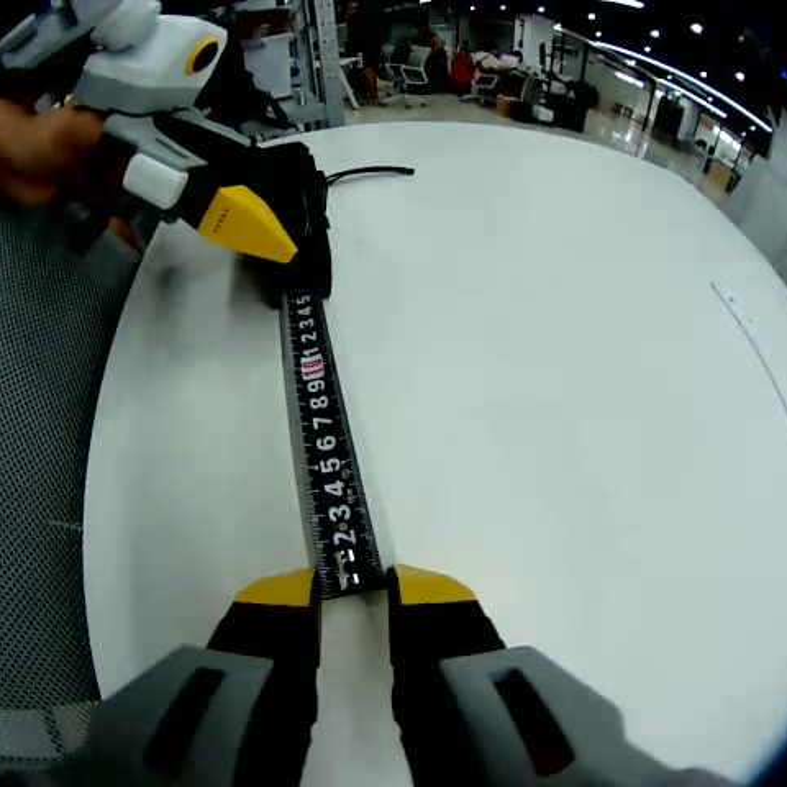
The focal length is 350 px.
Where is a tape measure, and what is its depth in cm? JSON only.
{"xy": [336, 517], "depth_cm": 12.2}
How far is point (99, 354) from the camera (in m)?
0.22
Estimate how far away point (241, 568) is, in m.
0.13
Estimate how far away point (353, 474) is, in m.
0.13
